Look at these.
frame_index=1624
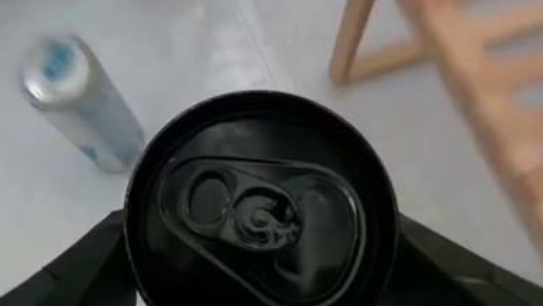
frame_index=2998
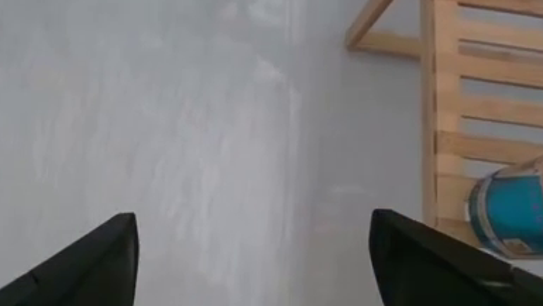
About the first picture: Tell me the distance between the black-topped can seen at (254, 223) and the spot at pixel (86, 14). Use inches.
17
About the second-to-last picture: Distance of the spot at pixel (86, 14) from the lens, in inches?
18
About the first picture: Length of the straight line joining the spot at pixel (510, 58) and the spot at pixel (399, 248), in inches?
7
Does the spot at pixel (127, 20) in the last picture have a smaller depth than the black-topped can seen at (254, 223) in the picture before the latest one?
no
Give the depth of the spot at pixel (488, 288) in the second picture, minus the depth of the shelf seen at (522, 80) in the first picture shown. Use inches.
-7
